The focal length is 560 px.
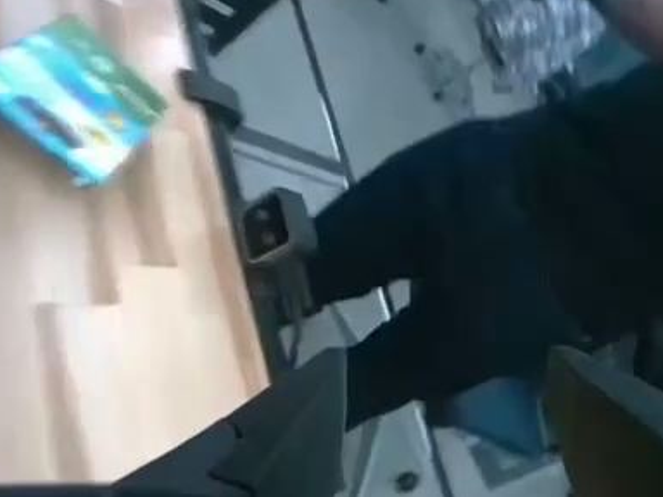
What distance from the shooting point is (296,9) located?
2702 mm

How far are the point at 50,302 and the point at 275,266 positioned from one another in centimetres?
14.6

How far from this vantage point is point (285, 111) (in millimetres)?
2243

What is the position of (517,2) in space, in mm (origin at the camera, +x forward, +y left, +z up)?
(3233, -1098, 1454)

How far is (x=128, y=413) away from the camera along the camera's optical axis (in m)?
0.303

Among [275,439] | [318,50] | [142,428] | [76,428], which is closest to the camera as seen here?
[275,439]

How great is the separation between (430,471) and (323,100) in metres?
1.619

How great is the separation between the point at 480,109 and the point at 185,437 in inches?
144.09

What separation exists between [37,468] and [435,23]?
4052 mm

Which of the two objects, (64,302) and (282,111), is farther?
(282,111)

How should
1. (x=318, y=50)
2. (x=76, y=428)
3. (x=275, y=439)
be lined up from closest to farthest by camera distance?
(x=275, y=439)
(x=76, y=428)
(x=318, y=50)

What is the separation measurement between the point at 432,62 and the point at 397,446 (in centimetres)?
287.7

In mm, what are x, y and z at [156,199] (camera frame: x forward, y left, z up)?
(382, 112, 32)

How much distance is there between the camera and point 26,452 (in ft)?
0.859

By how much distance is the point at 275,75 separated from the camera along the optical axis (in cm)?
230.9

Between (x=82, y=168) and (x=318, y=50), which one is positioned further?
(x=318, y=50)

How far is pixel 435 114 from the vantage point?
3.539 meters

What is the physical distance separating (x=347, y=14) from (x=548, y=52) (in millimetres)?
1209

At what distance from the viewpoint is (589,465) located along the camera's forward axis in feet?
0.268

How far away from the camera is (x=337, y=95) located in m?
2.632

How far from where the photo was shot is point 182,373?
33.7cm

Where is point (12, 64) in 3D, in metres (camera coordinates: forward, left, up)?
(0.293, 0.152, 0.088)

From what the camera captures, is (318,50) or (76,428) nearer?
(76,428)
